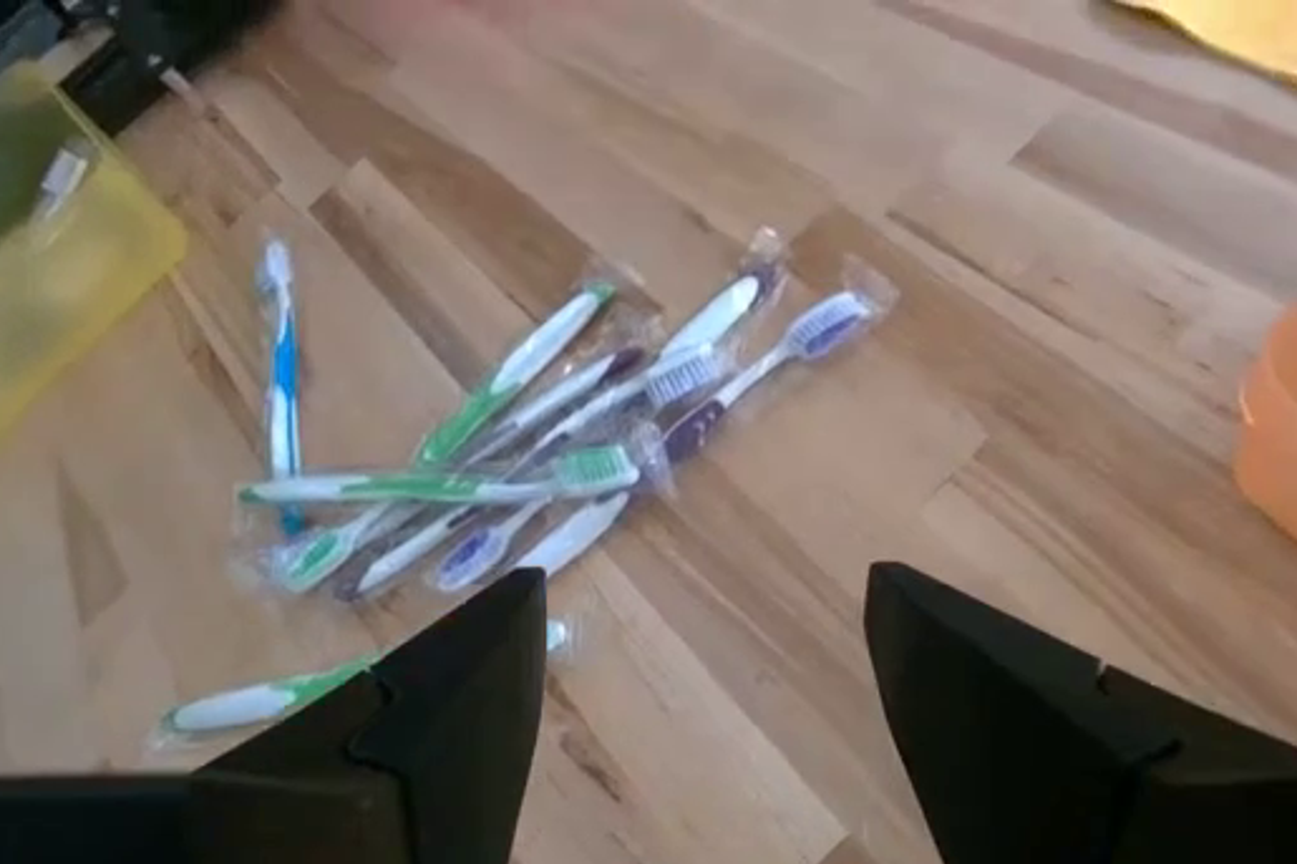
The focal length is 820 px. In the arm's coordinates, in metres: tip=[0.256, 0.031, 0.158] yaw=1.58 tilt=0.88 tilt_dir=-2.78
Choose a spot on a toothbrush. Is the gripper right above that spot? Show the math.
Toothbrush: at (590, 469)
Spot straight below the gripper: (891, 736)
Error right in the picture: about -0.100 m
Error up in the picture: about 0.102 m
Picture right, in the arm's axes = (cos(yaw), sin(yaw)) = (cos(1.58), sin(1.58)) = (-0.009, 1.000)
Picture up, in the arm's axes = (-sin(yaw), cos(yaw)) = (-1.000, -0.009)
Move = error right * picture right + error up * picture up = -0.100 * (-0.009, 1.000) + 0.102 * (-1.000, -0.009) = (-0.101, -0.101) m
Target = tip + move = (0.256, 0.031) + (-0.101, -0.101) = (0.155, -0.070) m
Distance to move = sqrt((-0.101)^2 + (-0.101)^2) = 0.143 m
Lined up (within 0.02 m)? 0.143 >= 0.02, so no
